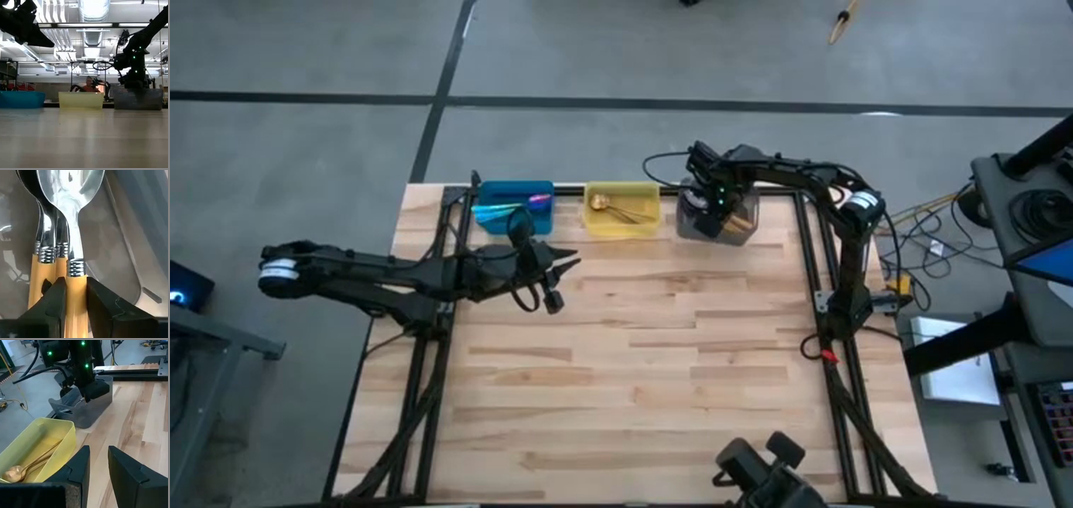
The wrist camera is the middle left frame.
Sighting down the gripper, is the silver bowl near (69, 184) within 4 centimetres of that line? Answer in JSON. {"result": false}
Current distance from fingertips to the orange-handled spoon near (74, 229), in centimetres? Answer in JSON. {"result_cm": 3.8}
